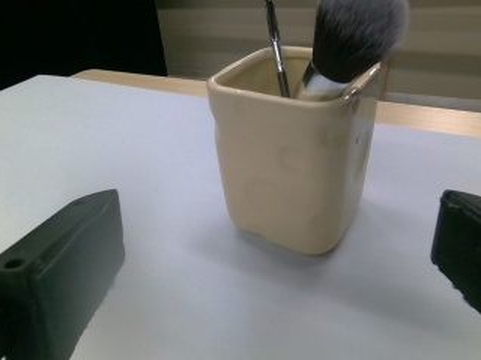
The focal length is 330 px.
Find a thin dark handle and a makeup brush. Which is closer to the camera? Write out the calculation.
Thin dark handle: pixel (275, 45), depth ≈ 21.6 cm
Makeup brush: pixel (353, 38), depth ≈ 11.9 cm
Comparison: 11.9 < 21.6
Closer to the camera: makeup brush
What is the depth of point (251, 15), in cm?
143.3
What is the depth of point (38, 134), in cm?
39.4
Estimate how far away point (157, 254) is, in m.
0.227
